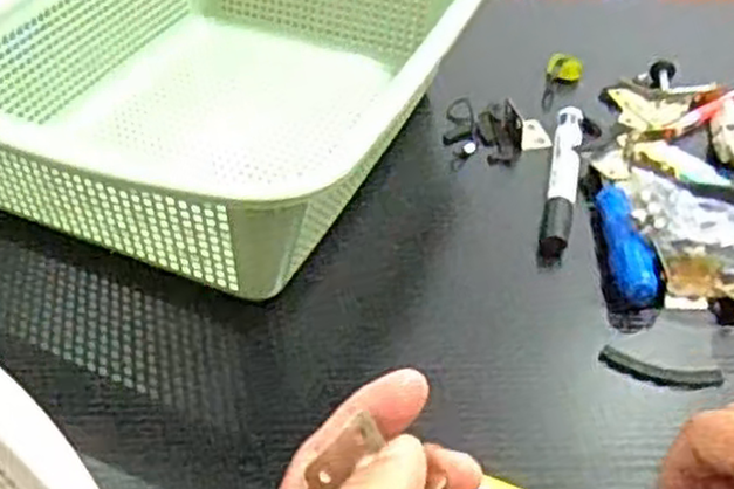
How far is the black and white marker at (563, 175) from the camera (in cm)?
55.5
